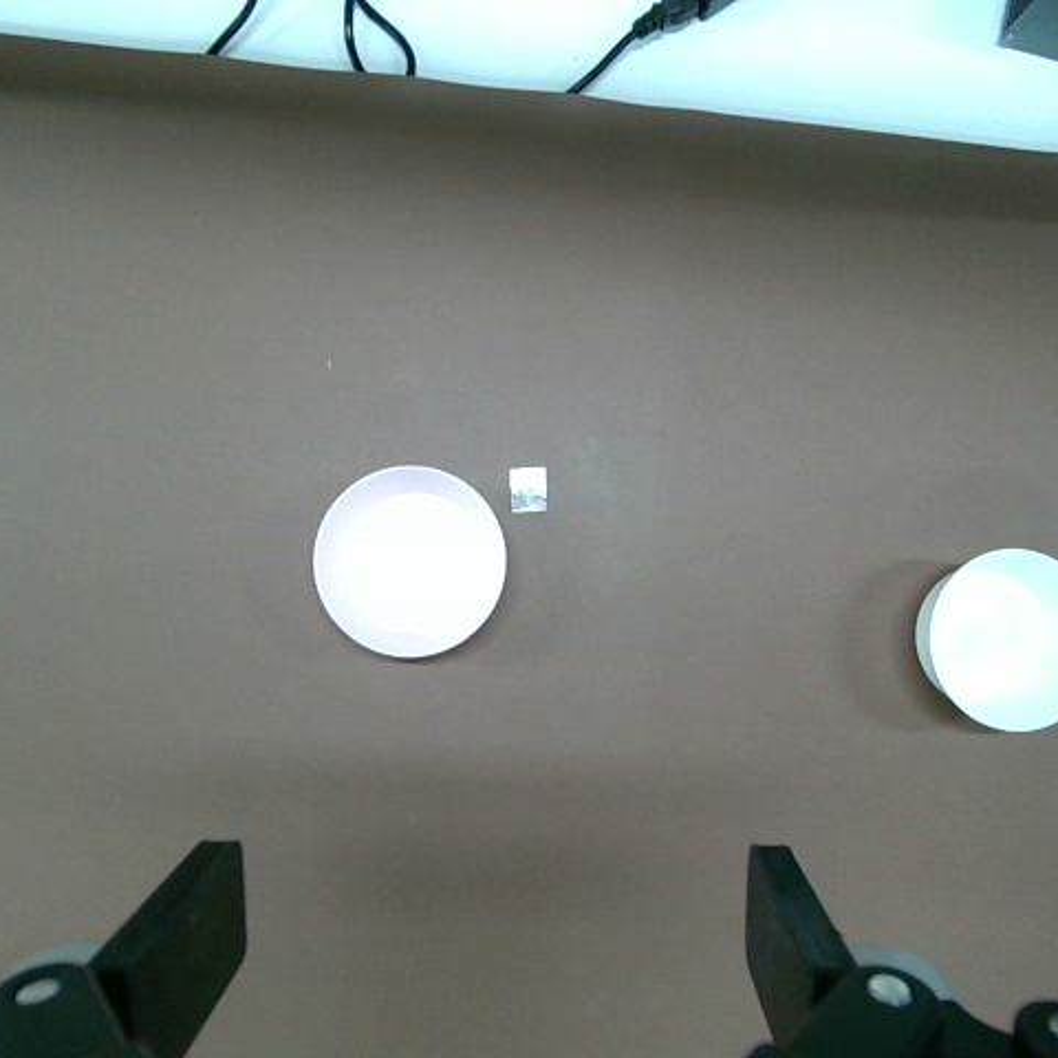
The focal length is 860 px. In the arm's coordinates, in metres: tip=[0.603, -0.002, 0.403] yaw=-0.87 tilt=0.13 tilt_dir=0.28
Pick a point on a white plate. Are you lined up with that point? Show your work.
White plate: pixel (411, 560)
Where the gripper would land: (506, 652)
Gap right in the image ≈ -0.064 m
Gap up in the image ≈ 0.063 m
Image right, in the arm's axes = (cos(yaw), sin(yaw)) = (cos(-0.87), sin(-0.87)) = (0.645, -0.764)
Image up, in the arm's axes = (-sin(yaw), cos(yaw)) = (0.764, 0.645)
Move = gap right · image right + gap up · image up = -0.064 · (0.645, -0.764) + 0.063 · (0.764, 0.645) = (0.007, 0.090) m
New position = tip + move = (0.603, -0.002) + (0.007, 0.090) = (0.610, 0.088) m
Length of the move = √(0.007² + 0.090²) = 0.090 m
Lined up (within 0.02 m)? 0.090 ≥ 0.02, so no
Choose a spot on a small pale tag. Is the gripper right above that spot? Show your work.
Small pale tag: pixel (530, 492)
Where the gripper would land: (506, 652)
Gap right in the image ≈ 0.018 m
Gap up in the image ≈ 0.108 m
Image right, in the arm's axes = (cos(yaw), sin(yaw)) = (cos(-0.87), sin(-0.87)) = (0.645, -0.764)
Image up, in the arm's axes = (-sin(yaw), cos(yaw)) = (0.764, 0.645)
Move = gap right · image right + gap up · image up = 0.018 · (0.645, -0.764) + 0.108 · (0.764, 0.645) = (0.094, 0.056) m
New position = tip + move = (0.603, -0.002) + (0.094, 0.056) = (0.697, 0.054) m
Length of the move = √(0.094² + 0.056²) = 0.109 m
Lined up (within 0.02 m)? 0.109 ≥ 0.02, so no
